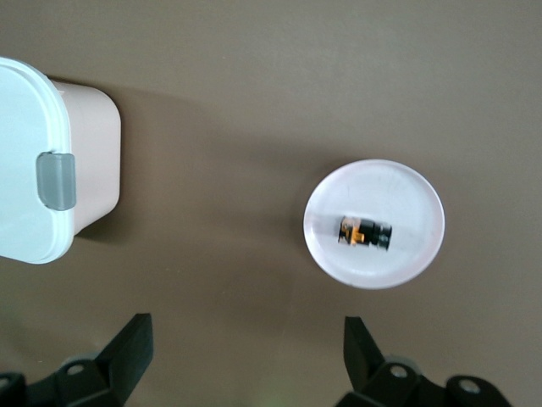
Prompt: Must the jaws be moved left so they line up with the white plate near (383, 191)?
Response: no

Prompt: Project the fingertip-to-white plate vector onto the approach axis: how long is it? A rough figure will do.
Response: 29 centimetres

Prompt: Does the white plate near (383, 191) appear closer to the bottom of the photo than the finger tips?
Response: no

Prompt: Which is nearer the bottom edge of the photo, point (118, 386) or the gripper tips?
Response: point (118, 386)

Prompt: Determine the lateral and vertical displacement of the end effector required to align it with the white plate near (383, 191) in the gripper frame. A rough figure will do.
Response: right: 16 centimetres / up: 5 centimetres

